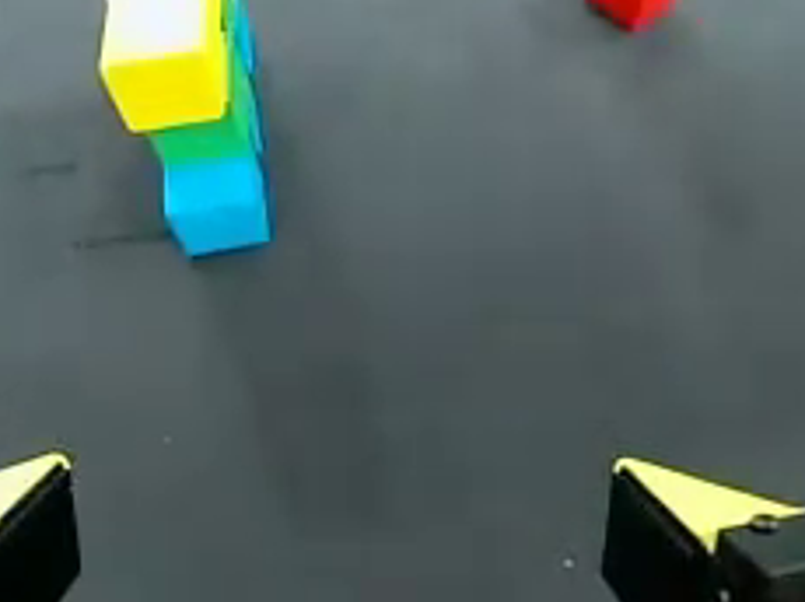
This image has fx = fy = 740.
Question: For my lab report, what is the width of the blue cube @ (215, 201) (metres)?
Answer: About 0.034 m.

